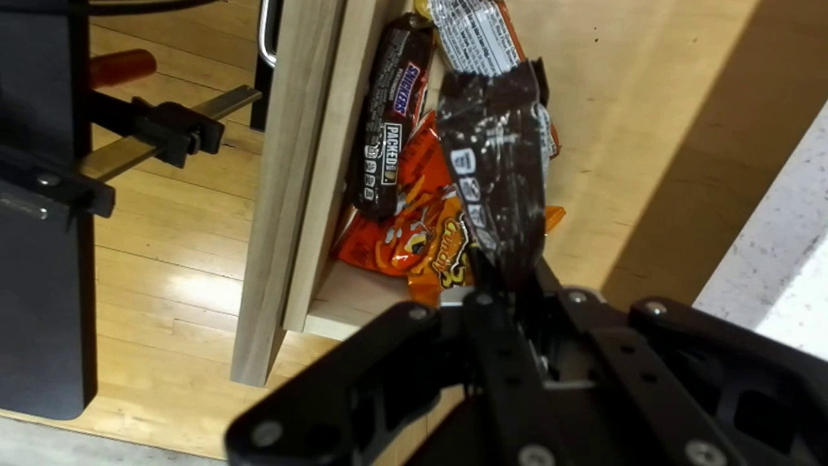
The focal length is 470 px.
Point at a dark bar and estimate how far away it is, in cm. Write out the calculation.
Pixel: (498, 161)
Edges: (491, 75), (498, 269)
Apparent size = √((498 - 491)² + (269 - 75)²) = 194 px
Actual size ≈ 5.4 cm
Depth = focal length × actual size / apparent size = 470 × 5.4 / 194 = 13.1 cm
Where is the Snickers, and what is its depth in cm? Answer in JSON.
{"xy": [394, 123], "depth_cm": 28.2}
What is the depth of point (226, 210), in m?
1.180
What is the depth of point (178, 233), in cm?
121.5
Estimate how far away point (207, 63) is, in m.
1.004
